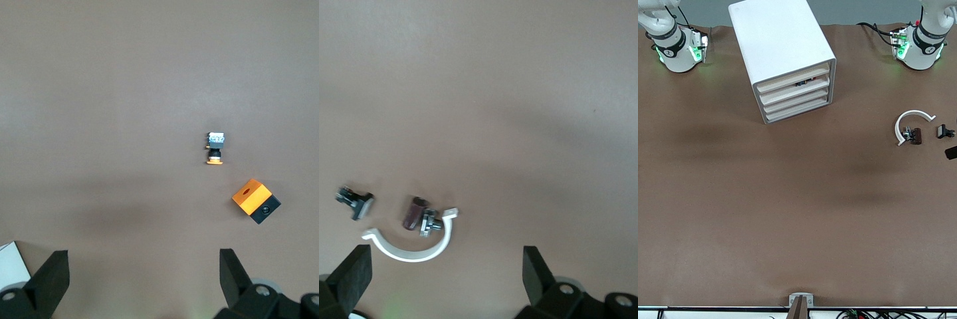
Measured along the approach axis, the fingertips are short of the clamp at (414, 256) by 36.0 centimetres.
Centering the tool tip on the clamp at (414, 256) calls for a sideways translation of 9.1 centimetres left.
